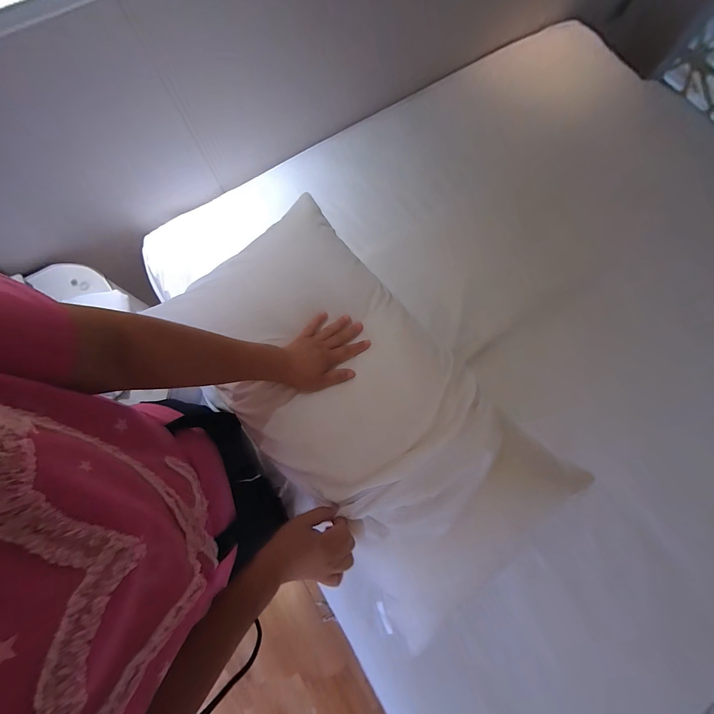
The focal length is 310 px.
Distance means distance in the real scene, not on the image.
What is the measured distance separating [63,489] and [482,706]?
0.974 m

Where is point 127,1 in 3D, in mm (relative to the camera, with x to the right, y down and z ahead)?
(-399, -617, 530)

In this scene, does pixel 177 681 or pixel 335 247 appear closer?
pixel 177 681

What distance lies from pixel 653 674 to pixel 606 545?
0.729 ft

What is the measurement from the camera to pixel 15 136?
0.604 metres

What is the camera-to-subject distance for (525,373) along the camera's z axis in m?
1.050

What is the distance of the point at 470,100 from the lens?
39.57 inches

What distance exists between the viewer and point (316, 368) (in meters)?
0.503

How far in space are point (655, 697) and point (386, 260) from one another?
1.141 meters

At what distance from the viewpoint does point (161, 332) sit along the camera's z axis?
353 mm

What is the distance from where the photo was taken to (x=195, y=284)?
1.910 feet

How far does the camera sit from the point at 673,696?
58.5 cm

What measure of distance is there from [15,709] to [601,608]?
983 millimetres

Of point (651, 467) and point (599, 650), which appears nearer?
point (599, 650)

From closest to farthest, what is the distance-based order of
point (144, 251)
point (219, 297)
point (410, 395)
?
1. point (410, 395)
2. point (219, 297)
3. point (144, 251)

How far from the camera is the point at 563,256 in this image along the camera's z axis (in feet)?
3.312

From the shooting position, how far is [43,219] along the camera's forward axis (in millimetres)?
743

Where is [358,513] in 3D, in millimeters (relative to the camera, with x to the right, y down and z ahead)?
(2, 233, 456)

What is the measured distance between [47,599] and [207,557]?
0.170 metres

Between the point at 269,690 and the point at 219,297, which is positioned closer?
the point at 219,297

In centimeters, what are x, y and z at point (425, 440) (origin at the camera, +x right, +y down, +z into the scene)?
(10.3, 12.5, 45.8)

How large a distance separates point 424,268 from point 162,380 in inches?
32.47

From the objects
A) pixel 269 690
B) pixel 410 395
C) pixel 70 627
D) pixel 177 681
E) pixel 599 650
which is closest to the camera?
pixel 70 627
